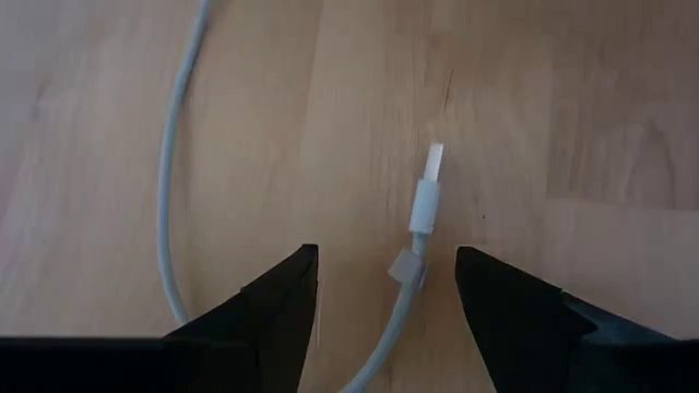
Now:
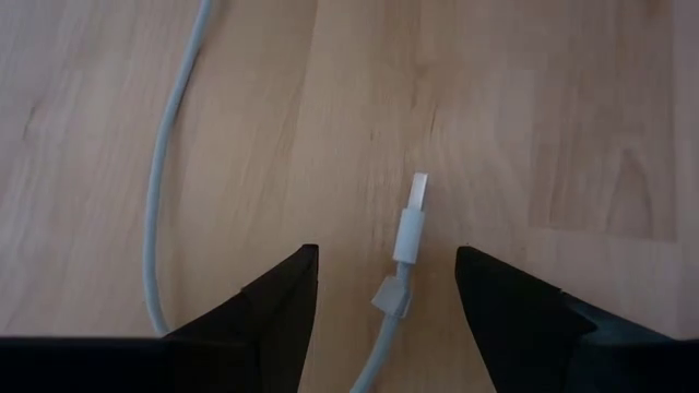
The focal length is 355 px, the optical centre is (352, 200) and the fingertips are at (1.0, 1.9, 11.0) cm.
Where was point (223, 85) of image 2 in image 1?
[231, 67]
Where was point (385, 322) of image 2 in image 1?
[402, 293]
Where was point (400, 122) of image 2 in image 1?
[414, 94]
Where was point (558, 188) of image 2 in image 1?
[577, 158]
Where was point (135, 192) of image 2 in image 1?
[146, 179]
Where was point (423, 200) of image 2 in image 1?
[439, 170]
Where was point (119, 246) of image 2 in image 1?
[132, 236]
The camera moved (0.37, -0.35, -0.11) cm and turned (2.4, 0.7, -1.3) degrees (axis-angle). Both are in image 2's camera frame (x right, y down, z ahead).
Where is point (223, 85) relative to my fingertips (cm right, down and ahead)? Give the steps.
In image 1: (231, 67)
Lens distortion: small
Corrected for the turn = (231, 67) rotated by (-2.4, -0.7, 1.3) degrees = (231, 80)
Parallax in x = 231 - 223 = 8 px, too small to triangulate
Depth ~ 14.8 cm
Right of the camera = (x - centre x) * depth / focal length = (223 - 352) * 14.8 / 355 = -5.4 cm
Down from the camera = (y - centre y) * depth / focal length = (85 - 200) * 14.8 / 355 = -4.8 cm
From the fingertips = (right, down, depth) - fingertips = (-5.4, -4.8, 14.8) - (1.0, 1.9, 11.0) = (-6.4, -6.7, 3.8) cm
Between the fingers? no
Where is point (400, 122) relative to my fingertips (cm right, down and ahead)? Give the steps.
In image 1: (414, 94)
Lens distortion: small
Corrected for the turn = (414, 94) rotated by (-2.4, -0.7, 1.3) degrees = (411, 112)
Parallax in x = 411 - 400 = 11 px
Pixels from centre = 411 - 352 = 59 px
Depth = (focal length * move right - pixels from centre * move ahead) / parallax = (355 * 0.37 - 59 * (-0.11)) / 11 = (131.35 - (-6.49)) / 11 = 137.84 / 11 = 12.5 cm
Right of the camera = (x - centre x) * depth / focal length = (400 - 352) * 12.5 / 355 = 1.7 cm
Down from the camera = (y - centre y) * depth / focal length = (122 - 200) * 12.5 / 355 = -2.7 cm
From the fingertips = (right, down, depth) - fingertips = (1.7, -2.7, 12.5) - (1.0, 1.9, 11.0) = (0.7, -4.6, 1.5) cm
Between the fingers? no
